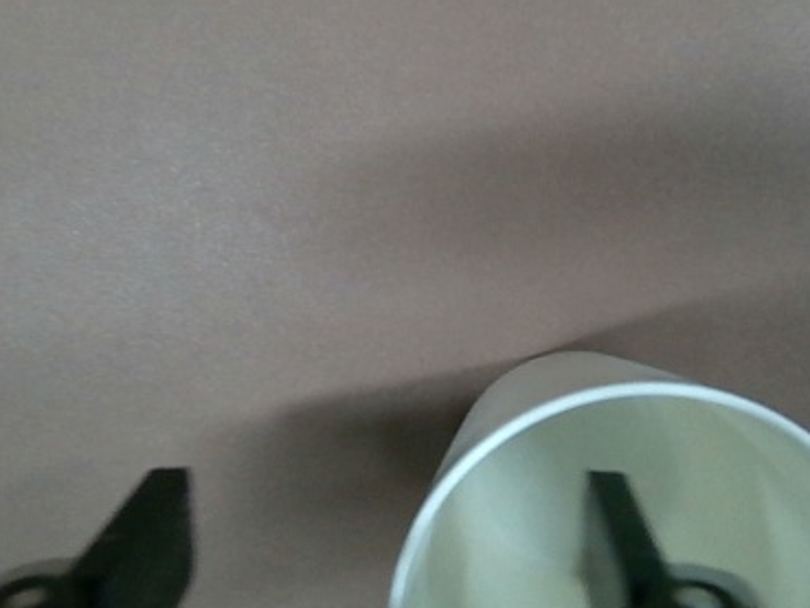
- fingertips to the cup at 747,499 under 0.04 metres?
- Nope.
